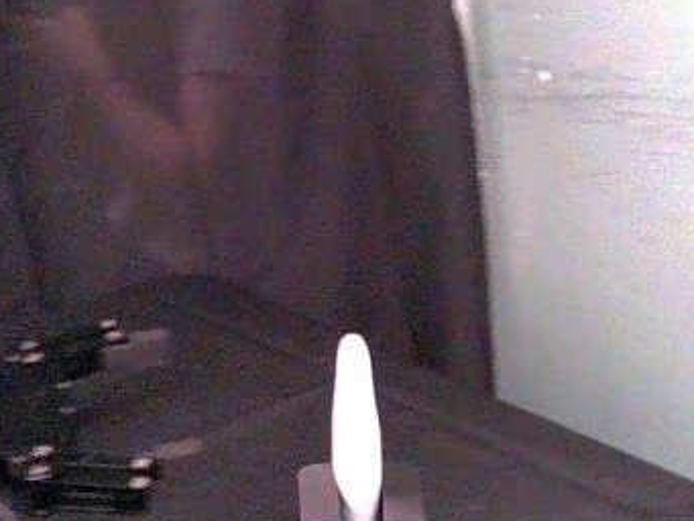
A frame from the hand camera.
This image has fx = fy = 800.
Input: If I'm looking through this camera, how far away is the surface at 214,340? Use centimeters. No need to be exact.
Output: approx. 72 centimeters
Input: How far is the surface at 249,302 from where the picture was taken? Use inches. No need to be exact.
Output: approx. 32 inches
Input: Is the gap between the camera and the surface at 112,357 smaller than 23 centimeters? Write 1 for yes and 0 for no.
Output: 0
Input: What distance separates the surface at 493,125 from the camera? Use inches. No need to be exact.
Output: approx. 35 inches
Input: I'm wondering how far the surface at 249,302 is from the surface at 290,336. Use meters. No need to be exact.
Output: approx. 0.11 meters
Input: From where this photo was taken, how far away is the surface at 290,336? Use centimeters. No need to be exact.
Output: approx. 71 centimeters
